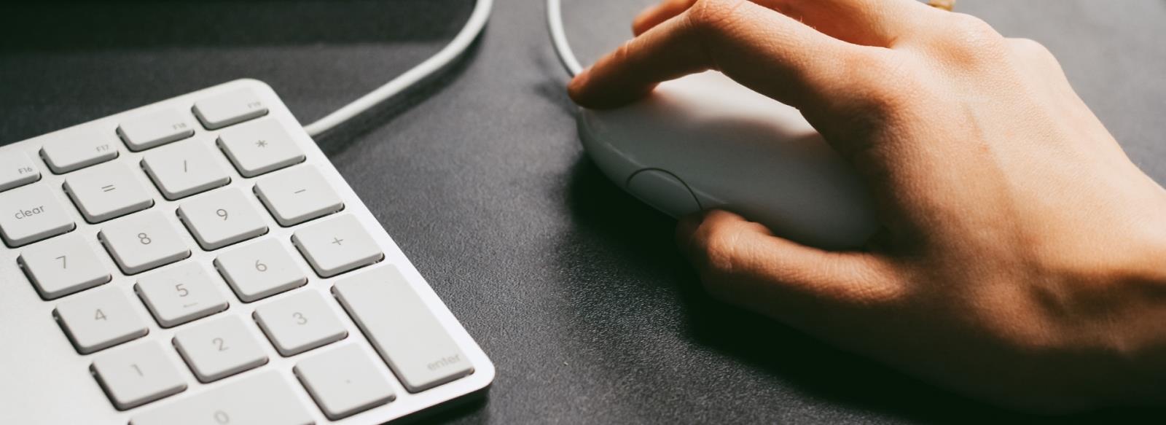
- The keyboard key at [401, 328] length? In centimeters, please.
- 3.4 centimeters
- Please work out how wide the number key at [219, 348] is. In centimeters, please.
- 1.4 centimeters
- Would the keyboard key at [401, 328] go between two walls 3.8 centimeters apart?
- yes
